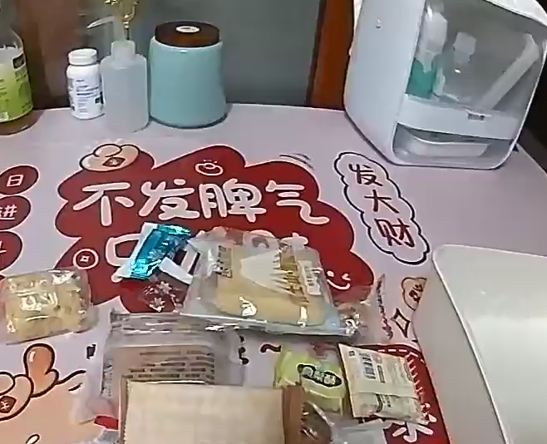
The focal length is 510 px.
> distance camera pixel (499, 26)
It's about 63.1 cm away.
> Find the distance between pixel (440, 411) and the camera.
Around 41.1 cm.
> Depth estimate for pixel (49, 367), please.
Maybe 37.8 cm.
> I'd like the distance from the camera to pixel (513, 20).
Roughly 62.2 cm.
> Pixel (531, 146) and pixel (275, 406): which one is nearer to the camera?
Pixel (275, 406), it seems.
